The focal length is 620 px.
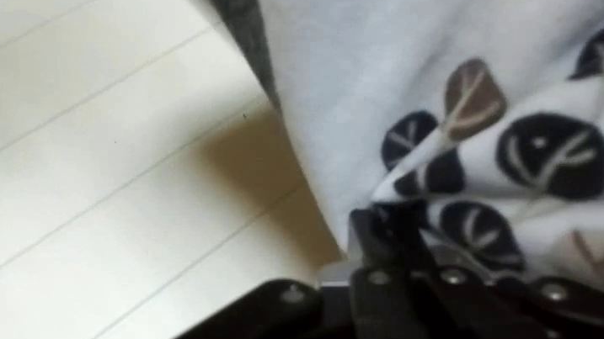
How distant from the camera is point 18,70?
19.96 inches

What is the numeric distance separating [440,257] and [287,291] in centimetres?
5.1

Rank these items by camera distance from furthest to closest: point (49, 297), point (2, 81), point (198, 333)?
point (2, 81) → point (49, 297) → point (198, 333)

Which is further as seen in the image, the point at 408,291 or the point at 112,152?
the point at 112,152

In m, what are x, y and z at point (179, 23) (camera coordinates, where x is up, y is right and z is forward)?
(0.132, -0.110, 0.552)

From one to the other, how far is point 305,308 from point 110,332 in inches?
14.00

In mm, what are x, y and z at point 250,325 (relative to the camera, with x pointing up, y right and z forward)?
(-28, -9, 109)

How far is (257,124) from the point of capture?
52.4cm

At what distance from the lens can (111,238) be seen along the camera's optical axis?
46.1cm

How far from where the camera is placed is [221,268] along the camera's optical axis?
0.465 metres

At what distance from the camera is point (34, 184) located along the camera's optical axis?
46.8cm

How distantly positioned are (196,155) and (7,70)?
0.574 ft

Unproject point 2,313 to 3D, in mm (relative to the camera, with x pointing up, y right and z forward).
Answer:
(-101, -209, 421)

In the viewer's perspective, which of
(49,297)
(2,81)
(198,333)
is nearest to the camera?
(198,333)

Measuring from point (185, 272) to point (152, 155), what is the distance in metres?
0.102

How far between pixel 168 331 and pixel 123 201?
0.354ft

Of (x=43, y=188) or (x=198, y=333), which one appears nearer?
(x=198, y=333)

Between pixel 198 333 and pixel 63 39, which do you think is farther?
pixel 63 39

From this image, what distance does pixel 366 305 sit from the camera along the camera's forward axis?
4.56 inches

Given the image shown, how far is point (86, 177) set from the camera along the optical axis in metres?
0.478

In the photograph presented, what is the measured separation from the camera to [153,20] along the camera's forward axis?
54.9 centimetres

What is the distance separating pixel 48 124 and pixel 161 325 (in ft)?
0.619

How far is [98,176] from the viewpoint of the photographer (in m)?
0.480
